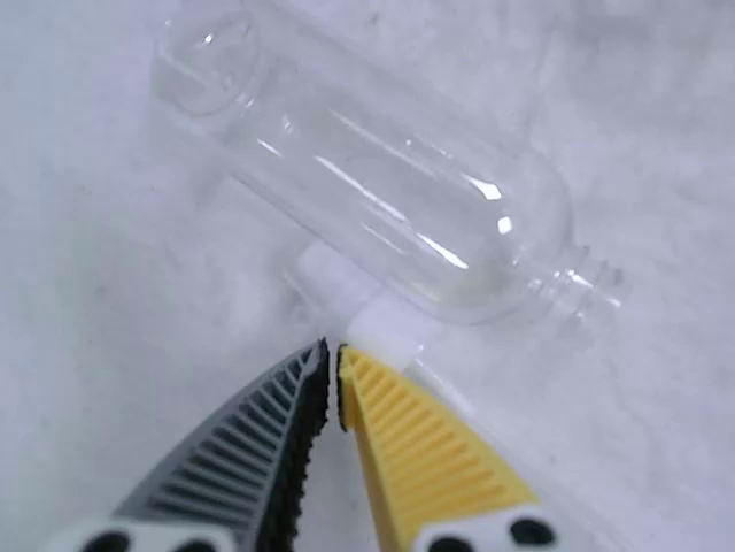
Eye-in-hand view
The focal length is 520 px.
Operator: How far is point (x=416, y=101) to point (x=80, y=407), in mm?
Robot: About 139 mm.
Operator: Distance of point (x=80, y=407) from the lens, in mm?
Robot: About 165 mm.
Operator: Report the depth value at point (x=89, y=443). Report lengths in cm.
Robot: About 16.3 cm.
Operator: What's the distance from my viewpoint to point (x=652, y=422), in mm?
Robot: About 121 mm.
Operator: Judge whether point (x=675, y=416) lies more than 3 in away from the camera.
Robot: Yep.
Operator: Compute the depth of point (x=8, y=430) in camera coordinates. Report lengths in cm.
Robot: About 17.2 cm.
